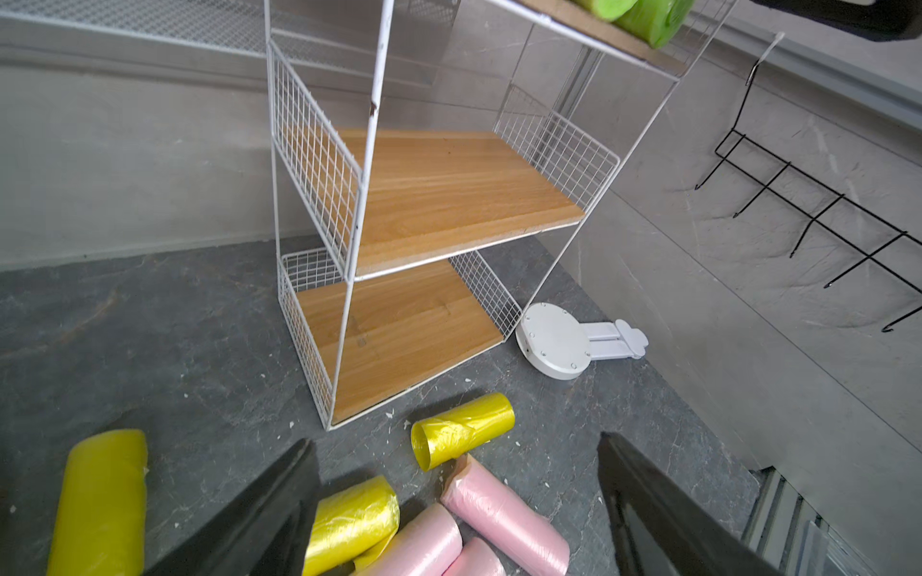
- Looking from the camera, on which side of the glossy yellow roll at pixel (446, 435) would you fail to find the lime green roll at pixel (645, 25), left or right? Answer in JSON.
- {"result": "left"}
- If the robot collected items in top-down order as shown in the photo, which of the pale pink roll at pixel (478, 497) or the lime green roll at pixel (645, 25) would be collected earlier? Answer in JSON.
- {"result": "the lime green roll"}
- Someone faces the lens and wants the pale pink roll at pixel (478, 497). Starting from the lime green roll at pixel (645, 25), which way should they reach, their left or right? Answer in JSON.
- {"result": "right"}
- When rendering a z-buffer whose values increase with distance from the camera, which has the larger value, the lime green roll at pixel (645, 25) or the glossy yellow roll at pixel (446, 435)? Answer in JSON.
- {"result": "the glossy yellow roll"}
